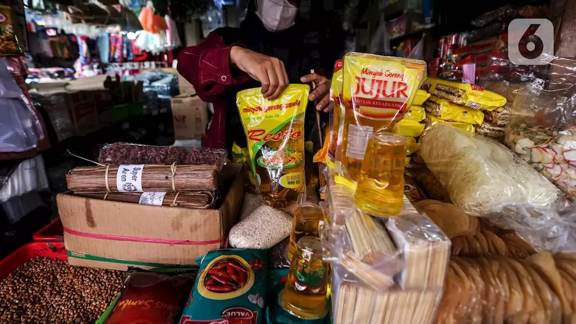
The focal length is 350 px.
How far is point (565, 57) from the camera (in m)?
0.814
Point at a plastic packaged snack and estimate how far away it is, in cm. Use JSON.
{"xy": [482, 172], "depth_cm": 66.7}
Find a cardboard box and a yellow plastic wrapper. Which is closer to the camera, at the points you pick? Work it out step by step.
Cardboard box: at (144, 222), depth ≈ 74.1 cm
Yellow plastic wrapper: at (372, 104), depth ≈ 62.3 cm
Depths: 62.3 < 74.1
Closer to the camera: yellow plastic wrapper
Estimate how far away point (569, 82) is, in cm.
80.4
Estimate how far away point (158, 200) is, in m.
0.739
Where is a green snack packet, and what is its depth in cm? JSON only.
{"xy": [228, 288], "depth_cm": 60.9}
